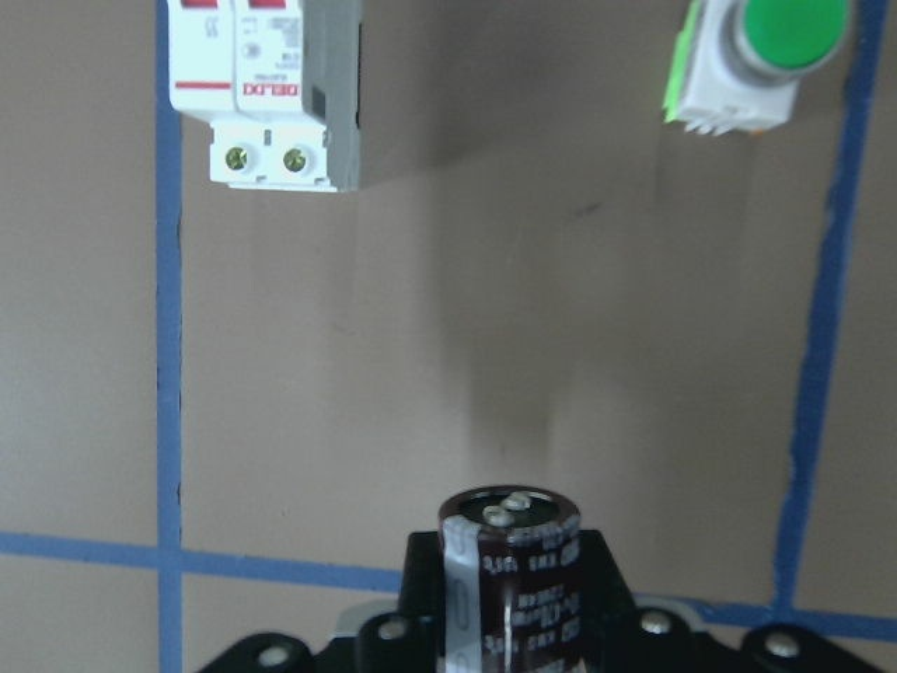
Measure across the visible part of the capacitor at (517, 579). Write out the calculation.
Real size ≈ 2.8 cm
Endpoints: (446, 579), (580, 579)
Size in pixels = 580 - 446 = 134 px
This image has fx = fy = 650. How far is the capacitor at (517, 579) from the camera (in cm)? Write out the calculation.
Distance = focal length × real size / size in pixels = 650 × 2.8 / 134 = 13.6 cm
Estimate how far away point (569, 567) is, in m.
0.132
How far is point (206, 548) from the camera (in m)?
0.256
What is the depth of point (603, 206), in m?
0.227
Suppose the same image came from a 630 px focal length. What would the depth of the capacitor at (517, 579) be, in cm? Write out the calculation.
Distance = focal length × real size / size in pixels = 630 × 2.8 / 134 = 13.2 cm
